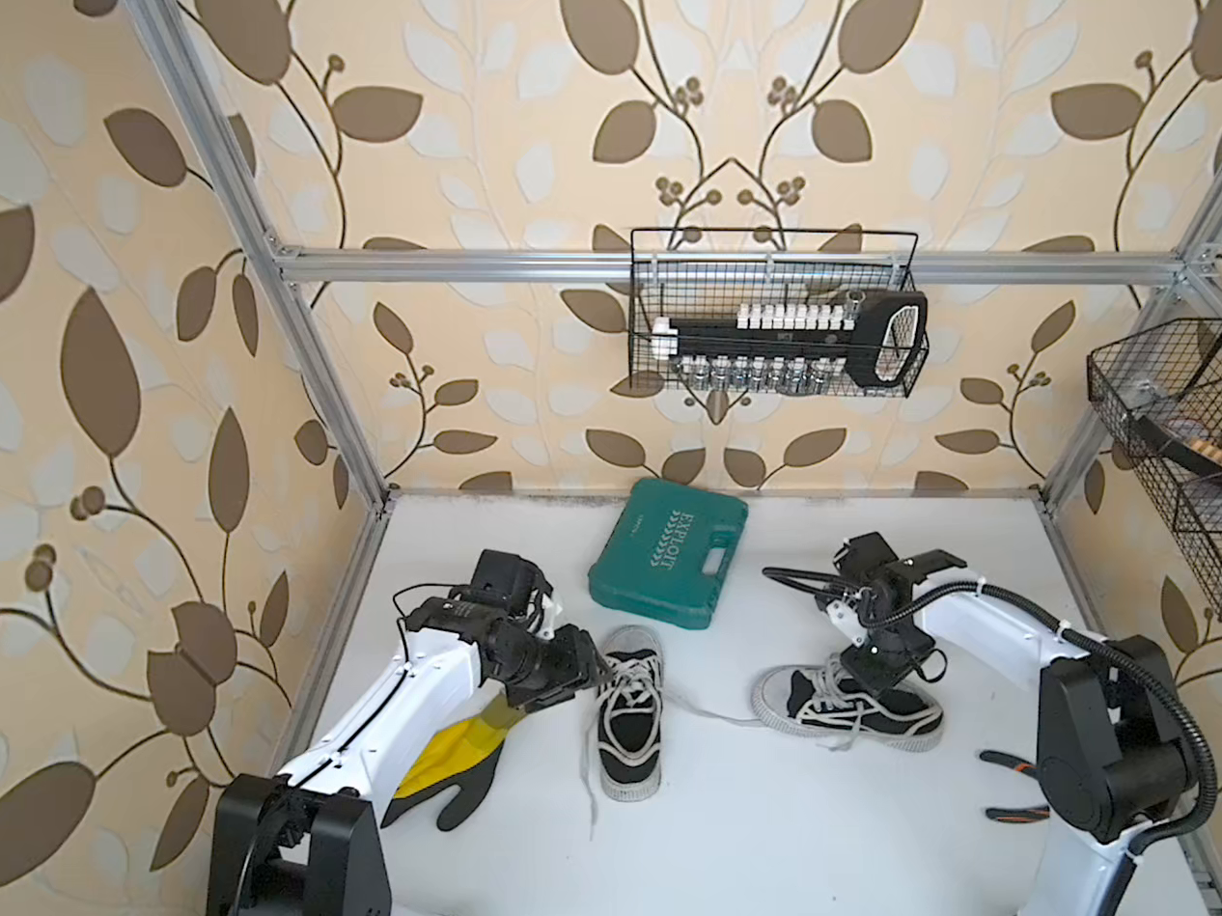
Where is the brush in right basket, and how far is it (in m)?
(1188, 443), 0.762 m
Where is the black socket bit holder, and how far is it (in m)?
(874, 340), 0.856 m
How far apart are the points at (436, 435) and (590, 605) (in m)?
0.396
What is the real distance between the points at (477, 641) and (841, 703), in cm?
49.9
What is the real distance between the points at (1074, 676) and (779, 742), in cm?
46.0
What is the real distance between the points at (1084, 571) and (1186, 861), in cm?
48.2
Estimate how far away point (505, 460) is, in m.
1.204
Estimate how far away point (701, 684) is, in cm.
100.5
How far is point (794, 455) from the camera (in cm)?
120.4
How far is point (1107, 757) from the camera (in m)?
0.506
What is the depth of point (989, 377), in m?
1.089
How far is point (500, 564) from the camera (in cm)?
69.8
